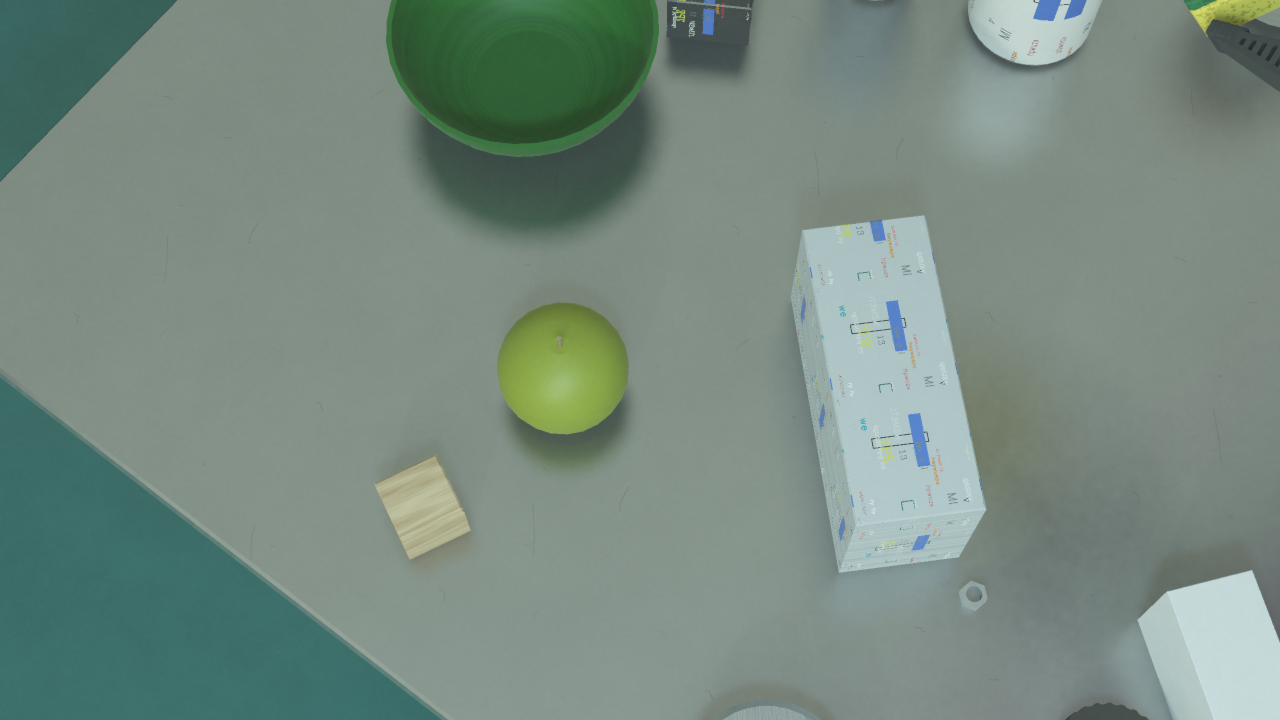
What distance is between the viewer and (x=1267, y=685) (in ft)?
2.92

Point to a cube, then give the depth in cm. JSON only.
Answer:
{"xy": [423, 506], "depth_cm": 95.4}

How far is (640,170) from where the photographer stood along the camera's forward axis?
106.4 centimetres

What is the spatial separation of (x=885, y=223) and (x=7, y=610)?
3.744 feet

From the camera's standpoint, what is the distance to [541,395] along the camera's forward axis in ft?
3.13

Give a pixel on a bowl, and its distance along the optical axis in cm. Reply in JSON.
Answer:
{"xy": [521, 67], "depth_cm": 108.6}

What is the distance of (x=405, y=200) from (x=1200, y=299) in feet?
1.49

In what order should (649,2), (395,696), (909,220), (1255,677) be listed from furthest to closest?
(395,696), (649,2), (909,220), (1255,677)

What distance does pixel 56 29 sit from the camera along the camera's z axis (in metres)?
2.00

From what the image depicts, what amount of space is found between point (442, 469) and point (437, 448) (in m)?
0.04

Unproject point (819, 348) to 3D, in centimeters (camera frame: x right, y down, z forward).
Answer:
(9.2, -0.6, 94.3)

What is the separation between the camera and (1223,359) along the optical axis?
1019 mm

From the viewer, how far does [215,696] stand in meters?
1.74

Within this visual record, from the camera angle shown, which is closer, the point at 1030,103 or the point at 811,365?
the point at 811,365

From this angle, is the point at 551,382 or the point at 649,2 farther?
the point at 649,2

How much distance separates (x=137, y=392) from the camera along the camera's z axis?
1017mm

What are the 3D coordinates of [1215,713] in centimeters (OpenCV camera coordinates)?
(27.8, 17.0, 88.7)

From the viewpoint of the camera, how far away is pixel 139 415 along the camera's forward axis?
101.2cm

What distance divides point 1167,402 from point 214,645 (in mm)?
1048
